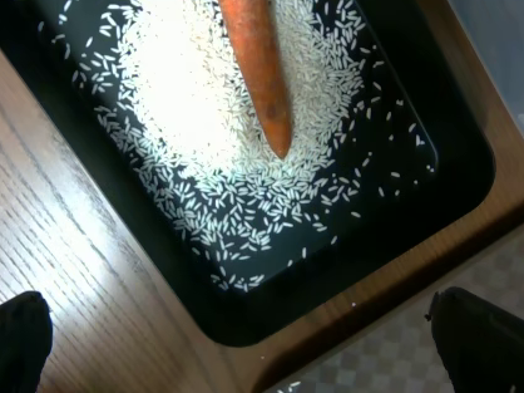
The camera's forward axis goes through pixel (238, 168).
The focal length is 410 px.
> Tell me where the carrot is, measured from the fingertips: x, y, z in metres, camera axes x forward, y left, z up.
(0.118, -0.006, 0.113)
